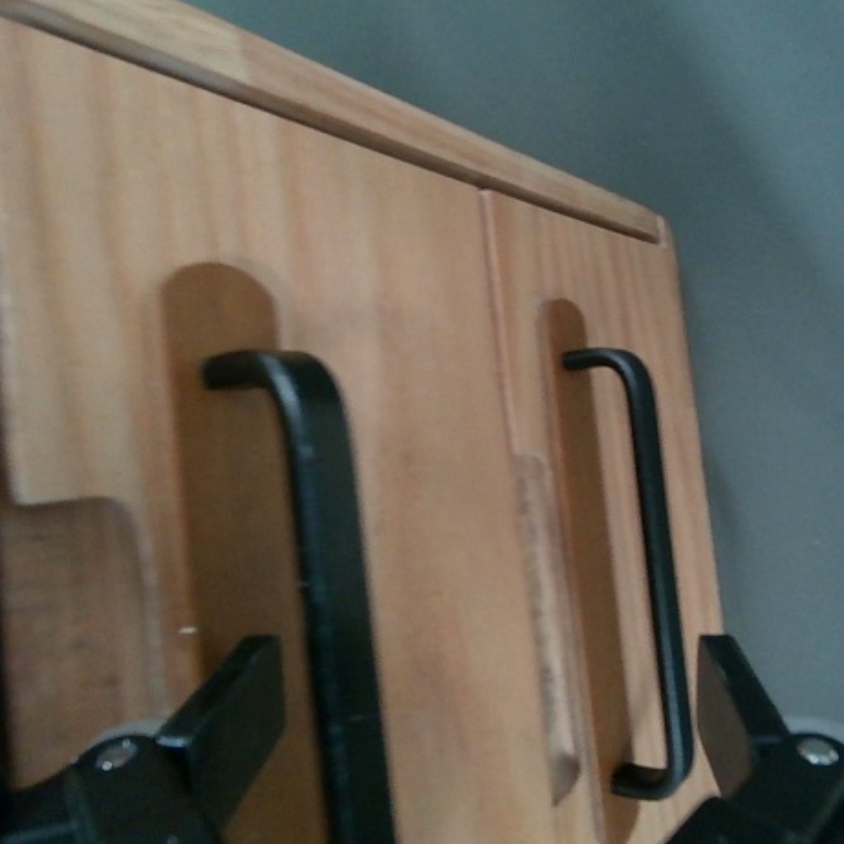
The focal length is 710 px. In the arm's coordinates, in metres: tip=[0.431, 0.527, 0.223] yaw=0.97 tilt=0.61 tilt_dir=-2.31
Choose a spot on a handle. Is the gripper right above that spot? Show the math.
Handle: pixel (634, 780)
Going straight down, the gripper lands at: (482, 648)
Error right in the picture ≈ -0.014 m (as if seen from straight overhead; perspective puts the point's pixel right of the landing spot)
Error up in the picture ≈ -0.085 m
Picture right, in the arm's axes = (cos(yaw), sin(yaw)) = (cos(0.97), sin(0.97)) = (0.565, 0.825)
Picture up, in the arm's axes = (-sin(yaw), cos(yaw)) = (-0.825, 0.565)
Move = error right × picture right + error up × picture up = -0.014 × (0.565, 0.825) + (-0.085) × (-0.825, 0.565) = (0.062, -0.060) m
Target = tip + move = (0.431, 0.527) + (0.062, -0.060) = (0.493, 0.467) m
Distance to move = √(0.062² + (-0.060)²) = 0.086 m
Lined up (within 0.02 m)? 0.086 ≥ 0.02, so no
